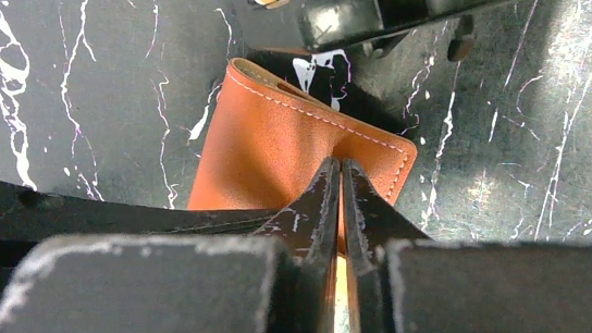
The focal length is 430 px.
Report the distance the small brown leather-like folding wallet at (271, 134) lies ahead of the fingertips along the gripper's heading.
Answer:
roughly 1.2 cm
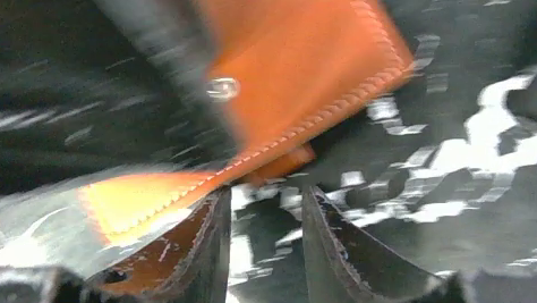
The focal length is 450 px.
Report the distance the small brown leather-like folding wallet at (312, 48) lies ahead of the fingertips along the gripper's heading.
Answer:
roughly 2.4 cm
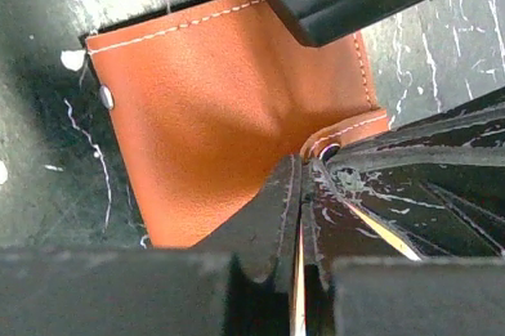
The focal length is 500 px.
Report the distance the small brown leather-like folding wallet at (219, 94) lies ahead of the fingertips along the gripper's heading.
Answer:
roughly 1.0 cm
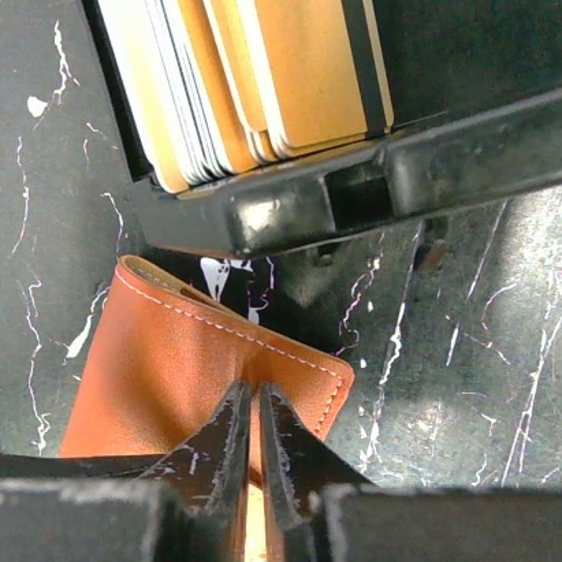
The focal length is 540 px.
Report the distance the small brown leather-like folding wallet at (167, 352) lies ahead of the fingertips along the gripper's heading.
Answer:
roughly 1.2 cm
